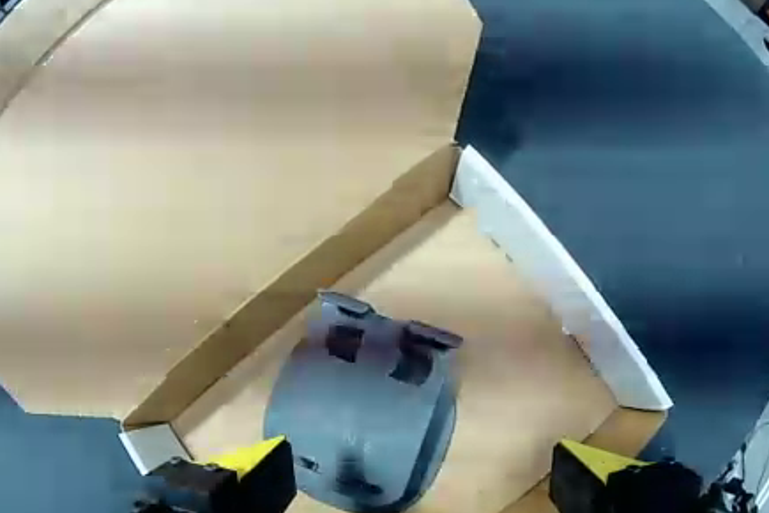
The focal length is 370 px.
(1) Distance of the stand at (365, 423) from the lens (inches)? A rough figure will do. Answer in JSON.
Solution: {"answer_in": 5}
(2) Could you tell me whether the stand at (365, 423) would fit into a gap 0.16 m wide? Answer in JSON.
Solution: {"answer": true}
